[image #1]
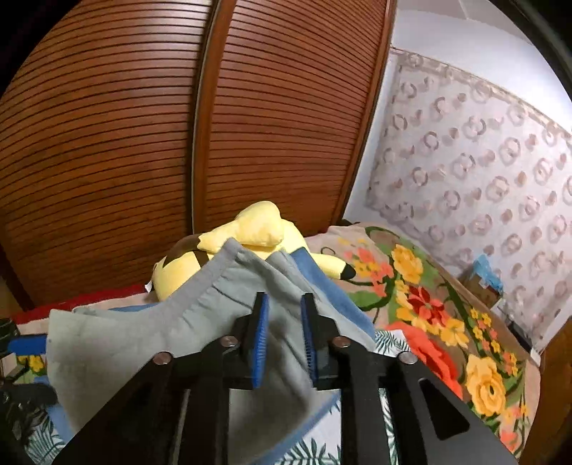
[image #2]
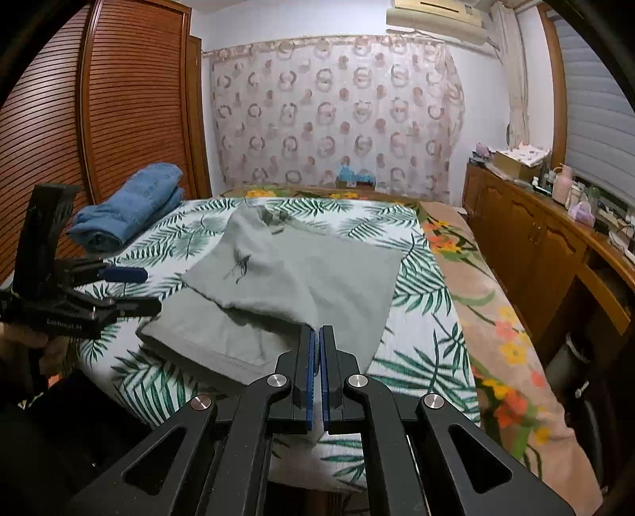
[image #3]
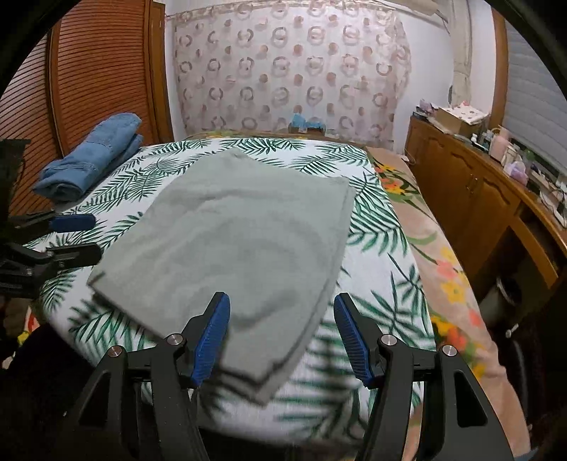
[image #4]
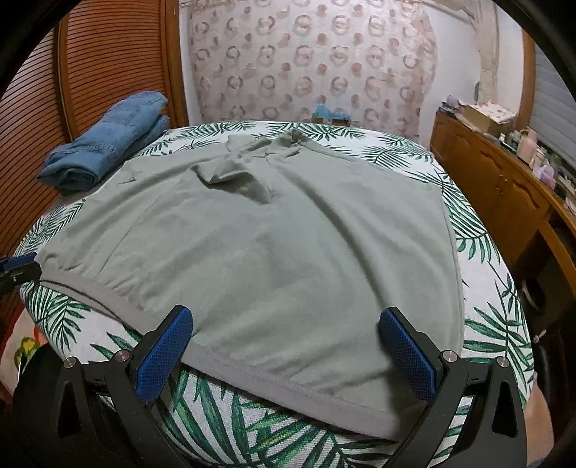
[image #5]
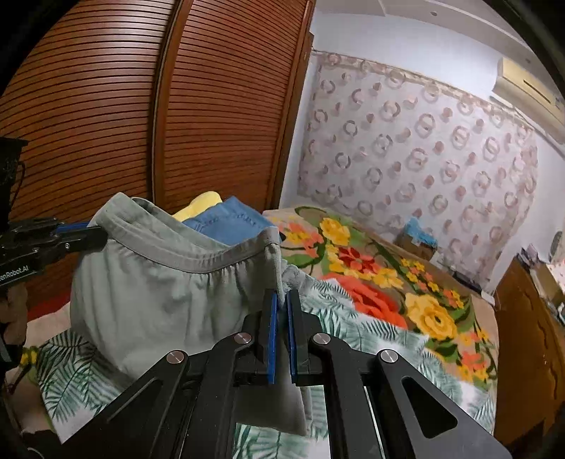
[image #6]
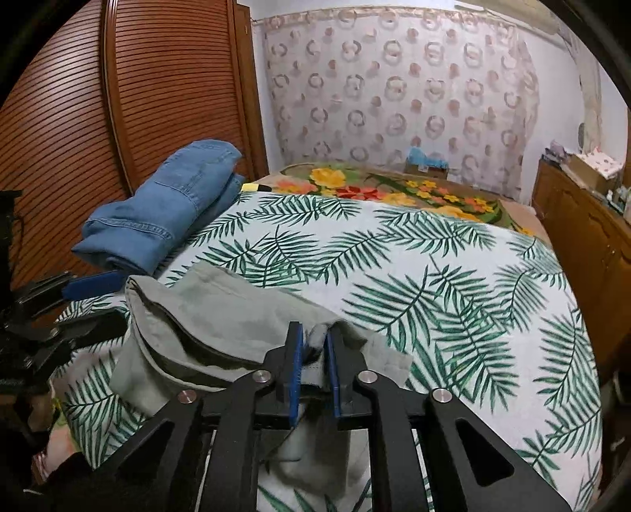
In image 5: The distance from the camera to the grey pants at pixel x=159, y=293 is 15.7cm.
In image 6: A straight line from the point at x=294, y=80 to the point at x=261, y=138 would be 63.5cm long.
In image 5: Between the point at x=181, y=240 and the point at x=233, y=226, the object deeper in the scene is the point at x=233, y=226.
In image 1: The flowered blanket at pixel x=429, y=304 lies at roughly 73.8cm from the camera.
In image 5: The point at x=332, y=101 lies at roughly 179.0cm from the camera.
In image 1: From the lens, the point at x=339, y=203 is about 119.3cm away.
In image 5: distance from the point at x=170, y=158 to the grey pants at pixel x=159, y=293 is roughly 71.9cm
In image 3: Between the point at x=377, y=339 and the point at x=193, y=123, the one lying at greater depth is the point at x=193, y=123.
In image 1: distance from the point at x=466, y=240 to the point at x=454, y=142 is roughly 77.8cm
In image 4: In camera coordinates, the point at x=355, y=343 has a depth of 11.3cm.
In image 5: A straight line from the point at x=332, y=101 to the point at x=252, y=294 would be 222.7cm long.
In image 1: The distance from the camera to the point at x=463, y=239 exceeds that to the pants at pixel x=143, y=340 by 121.4cm.
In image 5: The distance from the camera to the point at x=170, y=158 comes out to 70.5cm.
